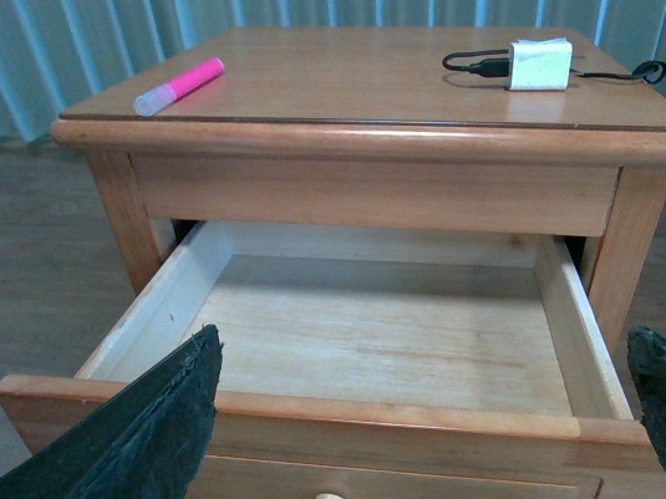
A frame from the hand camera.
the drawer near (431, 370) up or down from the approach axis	Down.
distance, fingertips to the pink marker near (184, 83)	15 inches.
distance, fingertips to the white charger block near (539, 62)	14 inches.
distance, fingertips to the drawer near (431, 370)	13 inches.
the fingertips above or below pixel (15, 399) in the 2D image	Above.
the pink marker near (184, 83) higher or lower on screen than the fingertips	Higher.
